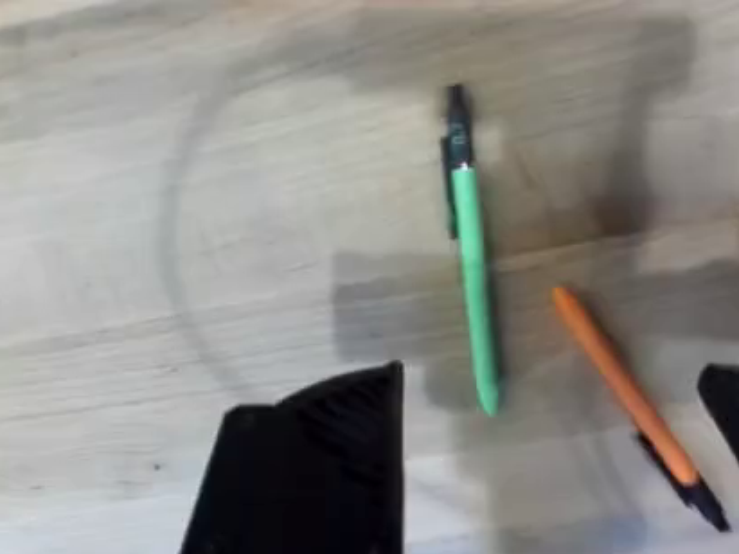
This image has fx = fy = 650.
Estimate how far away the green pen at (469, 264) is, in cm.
29.0
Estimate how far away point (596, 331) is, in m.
0.295
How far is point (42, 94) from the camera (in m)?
0.289
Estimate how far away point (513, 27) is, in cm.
27.1
